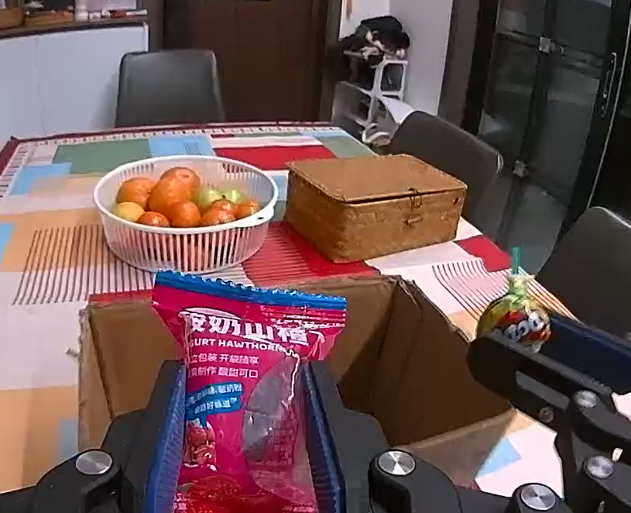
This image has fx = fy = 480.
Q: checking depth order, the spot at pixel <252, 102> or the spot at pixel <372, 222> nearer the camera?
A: the spot at pixel <372, 222>
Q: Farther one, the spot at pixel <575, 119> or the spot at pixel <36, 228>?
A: the spot at pixel <575, 119>
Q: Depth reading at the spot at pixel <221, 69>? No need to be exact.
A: 2323 mm
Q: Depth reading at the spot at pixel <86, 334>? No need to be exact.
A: 256 mm
